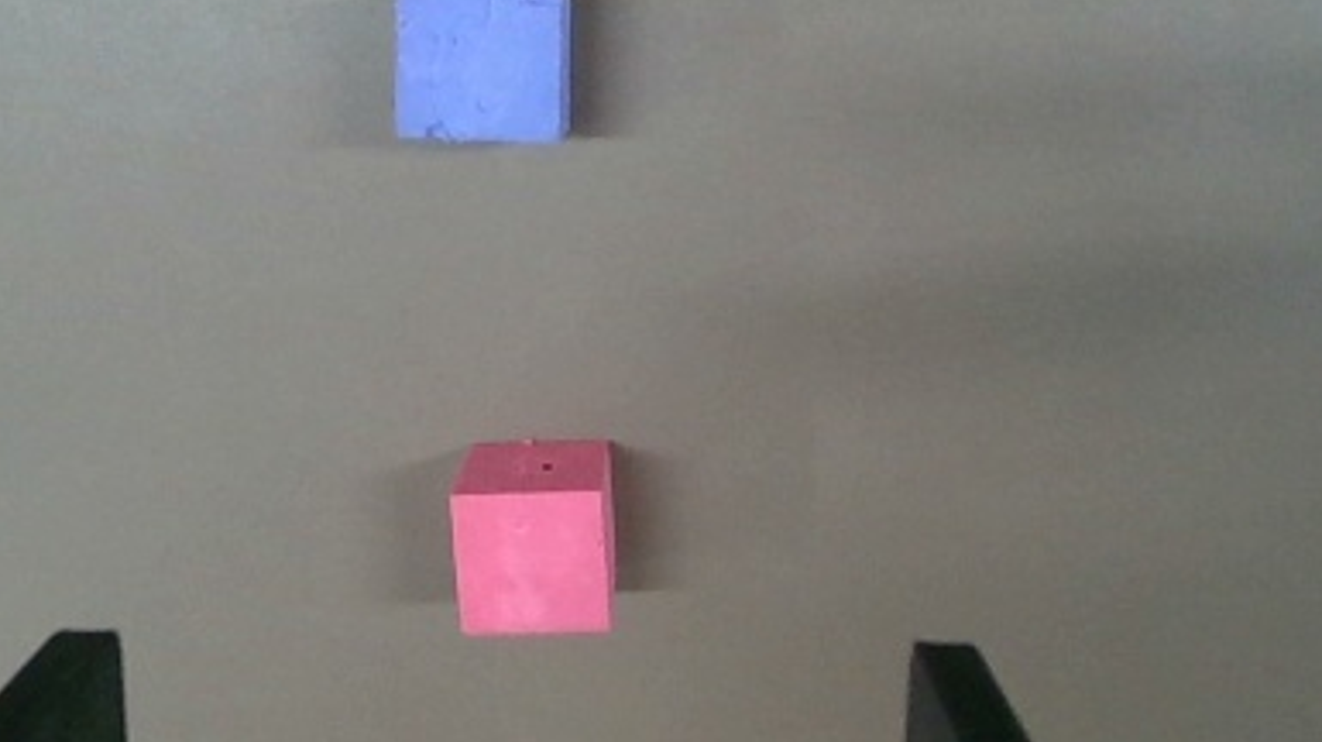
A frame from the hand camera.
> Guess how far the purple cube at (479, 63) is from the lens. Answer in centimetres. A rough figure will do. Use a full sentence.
The distance between the lens and the purple cube at (479, 63) is 49 cm.
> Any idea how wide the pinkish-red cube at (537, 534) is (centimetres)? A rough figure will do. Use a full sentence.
The physical width of the pinkish-red cube at (537, 534) comes out to 6 cm.
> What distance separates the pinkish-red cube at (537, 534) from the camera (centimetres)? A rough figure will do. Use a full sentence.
The distance from the camera to the pinkish-red cube at (537, 534) is 52 cm.
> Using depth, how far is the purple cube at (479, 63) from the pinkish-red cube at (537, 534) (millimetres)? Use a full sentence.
The Euclidean distance from the purple cube at (479, 63) to the pinkish-red cube at (537, 534) measures 184 mm.
